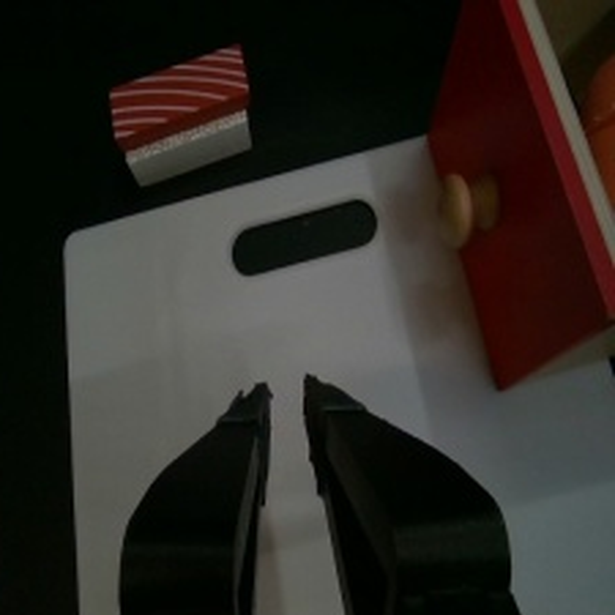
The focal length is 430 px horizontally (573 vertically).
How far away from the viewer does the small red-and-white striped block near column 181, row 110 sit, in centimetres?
23.2 cm
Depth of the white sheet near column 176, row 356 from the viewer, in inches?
9.1 in
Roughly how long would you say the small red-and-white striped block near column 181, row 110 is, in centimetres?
7.3 cm
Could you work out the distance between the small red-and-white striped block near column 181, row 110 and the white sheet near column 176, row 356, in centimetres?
10.0 cm
